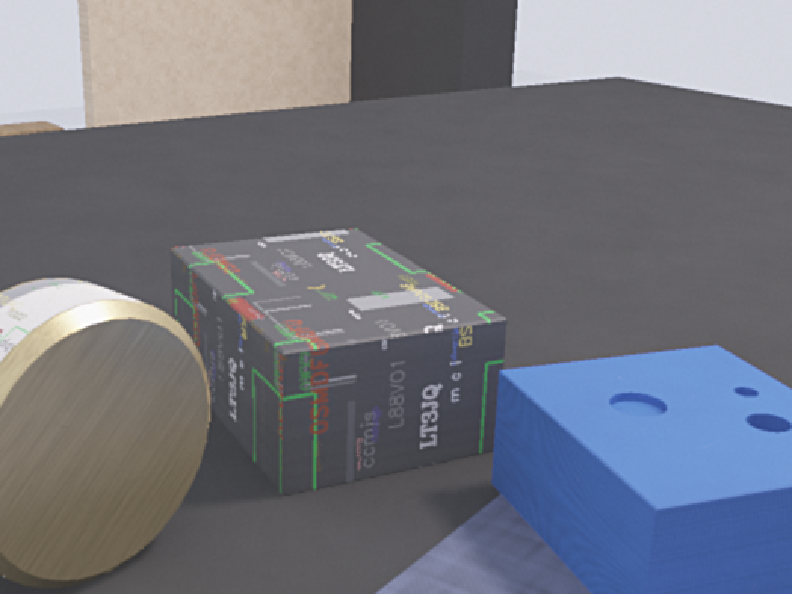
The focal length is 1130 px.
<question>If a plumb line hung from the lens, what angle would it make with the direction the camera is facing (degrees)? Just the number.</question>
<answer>71</answer>
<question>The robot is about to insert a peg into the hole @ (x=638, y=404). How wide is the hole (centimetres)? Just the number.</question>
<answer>1.8</answer>
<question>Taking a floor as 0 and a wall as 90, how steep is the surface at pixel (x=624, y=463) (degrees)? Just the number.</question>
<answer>0</answer>
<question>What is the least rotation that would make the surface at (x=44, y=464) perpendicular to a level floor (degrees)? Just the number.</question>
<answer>0</answer>
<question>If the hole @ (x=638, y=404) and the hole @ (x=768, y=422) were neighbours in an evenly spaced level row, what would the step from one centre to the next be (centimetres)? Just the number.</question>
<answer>4.0</answer>
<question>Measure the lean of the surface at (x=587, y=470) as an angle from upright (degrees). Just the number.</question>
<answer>0</answer>
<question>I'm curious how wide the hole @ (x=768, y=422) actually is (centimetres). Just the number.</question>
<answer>1.4</answer>
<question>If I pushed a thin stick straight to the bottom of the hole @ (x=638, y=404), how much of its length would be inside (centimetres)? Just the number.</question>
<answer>0.3</answer>
